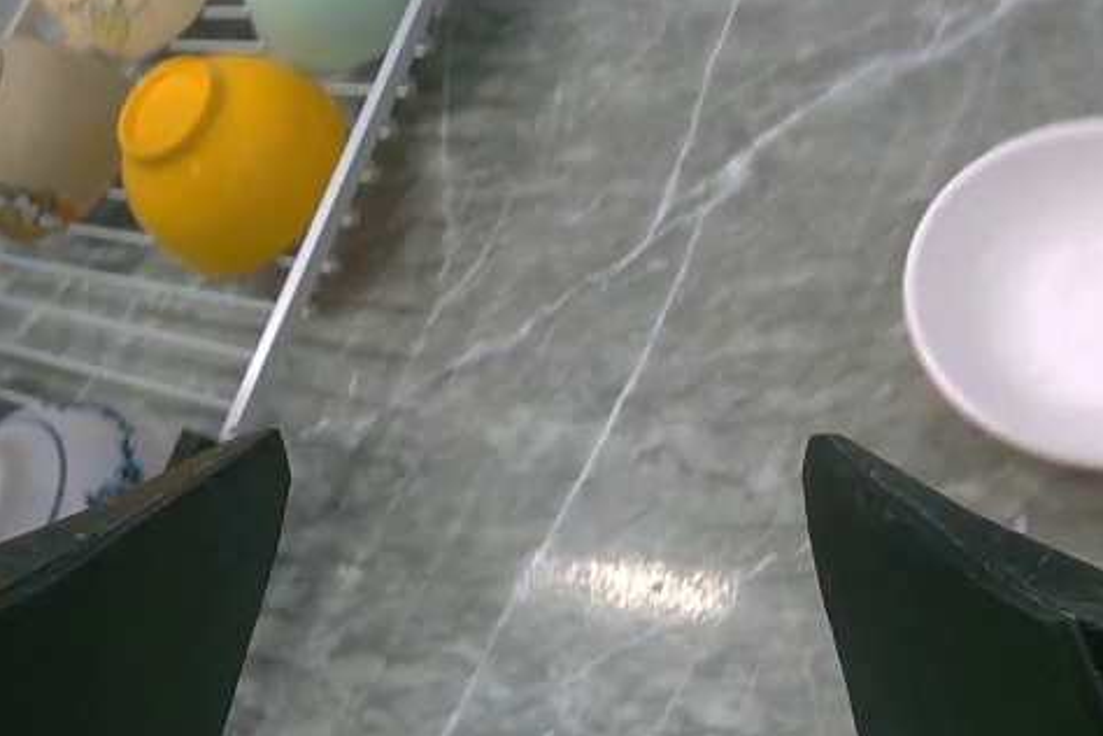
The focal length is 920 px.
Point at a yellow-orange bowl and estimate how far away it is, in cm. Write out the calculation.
Position in the image: (231, 138)
Edge pixels: (176, 256), (265, 59)
Size in pixels = √((265 - 176)² + (256 - 59)²) = 216 px
True size ≈ 9.8 cm
Depth = focal length · true size / size in pixels = 920 · 9.8 / 216 = 41.7 cm
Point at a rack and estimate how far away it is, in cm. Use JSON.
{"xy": [96, 287], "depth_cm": 53.0}
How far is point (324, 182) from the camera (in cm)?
41.9
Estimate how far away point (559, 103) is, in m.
0.456
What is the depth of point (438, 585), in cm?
38.0
